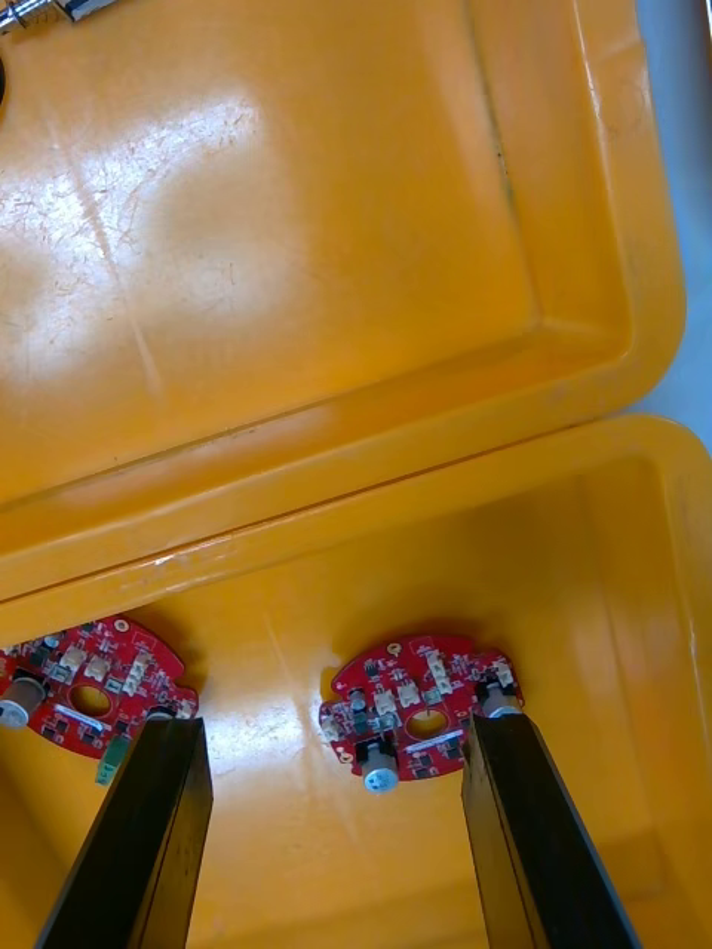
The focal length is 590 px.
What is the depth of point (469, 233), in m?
0.22
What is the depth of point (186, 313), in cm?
22.6
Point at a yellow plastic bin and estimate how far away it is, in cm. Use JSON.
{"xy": [600, 571], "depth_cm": 25.6}
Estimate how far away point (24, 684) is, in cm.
25.6
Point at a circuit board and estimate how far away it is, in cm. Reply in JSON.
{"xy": [399, 690], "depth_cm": 25.7}
